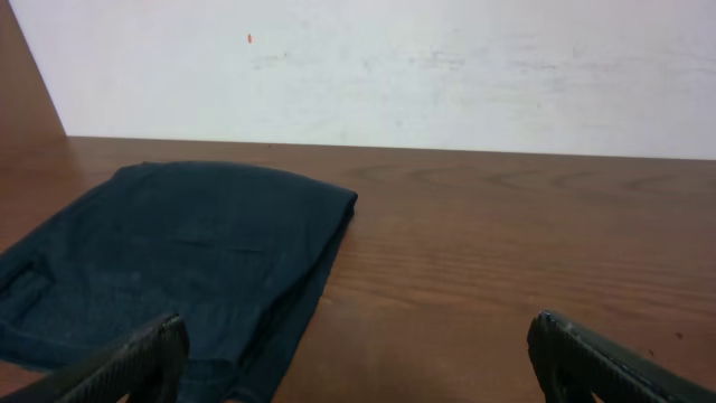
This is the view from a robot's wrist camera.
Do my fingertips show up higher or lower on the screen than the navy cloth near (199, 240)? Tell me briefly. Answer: The fingertips are lower in the frame.
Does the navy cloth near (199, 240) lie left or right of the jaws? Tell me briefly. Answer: Left!
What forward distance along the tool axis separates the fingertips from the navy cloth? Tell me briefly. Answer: 19.7 cm.
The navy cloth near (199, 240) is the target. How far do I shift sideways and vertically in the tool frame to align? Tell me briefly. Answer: Move 14.0 cm to the left and 9.6 cm down.
